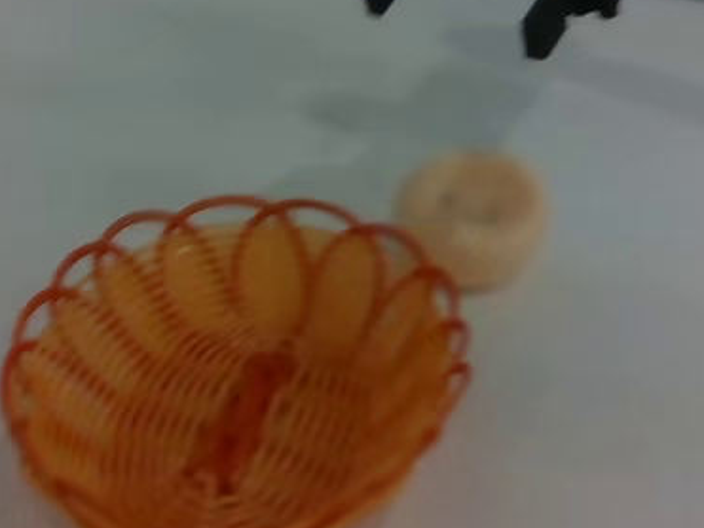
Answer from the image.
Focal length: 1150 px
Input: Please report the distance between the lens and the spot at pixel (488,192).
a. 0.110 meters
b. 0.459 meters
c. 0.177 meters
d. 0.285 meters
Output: b
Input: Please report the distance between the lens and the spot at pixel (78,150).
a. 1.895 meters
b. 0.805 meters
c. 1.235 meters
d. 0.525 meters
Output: d
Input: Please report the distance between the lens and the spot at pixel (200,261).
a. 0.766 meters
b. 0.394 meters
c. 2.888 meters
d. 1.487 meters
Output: b
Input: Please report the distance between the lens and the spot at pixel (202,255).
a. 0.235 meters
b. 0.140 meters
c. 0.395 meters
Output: c
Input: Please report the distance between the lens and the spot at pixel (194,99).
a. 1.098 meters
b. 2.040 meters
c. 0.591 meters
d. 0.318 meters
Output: c
